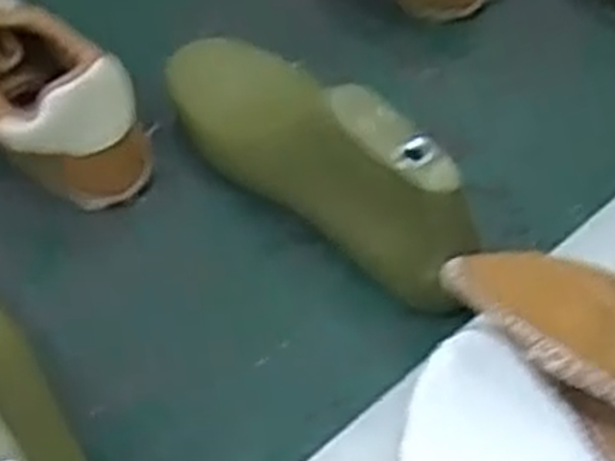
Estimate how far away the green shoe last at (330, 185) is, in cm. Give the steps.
Opposite edges: (180, 47), (472, 252)
Actual size ≈ 18.3 cm
Apparent size = √((472 - 180)² + (252 - 47)²) = 357 px
Focal length ≈ 1090 px
Distance = focal length · actual size / apparent size = 1090 · 18.3 / 357 = 55.9 cm
